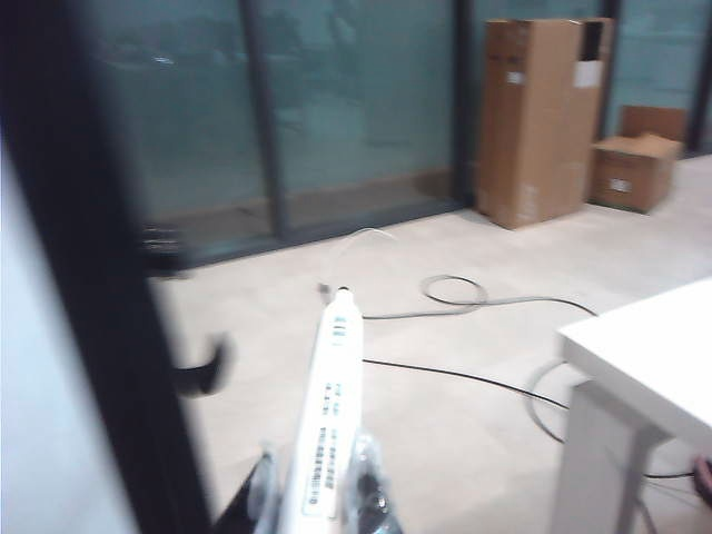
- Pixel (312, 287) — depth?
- Roughly 6.9 feet.
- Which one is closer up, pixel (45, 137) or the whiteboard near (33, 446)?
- Pixel (45, 137).
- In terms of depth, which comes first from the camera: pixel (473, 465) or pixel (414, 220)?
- Pixel (473, 465).
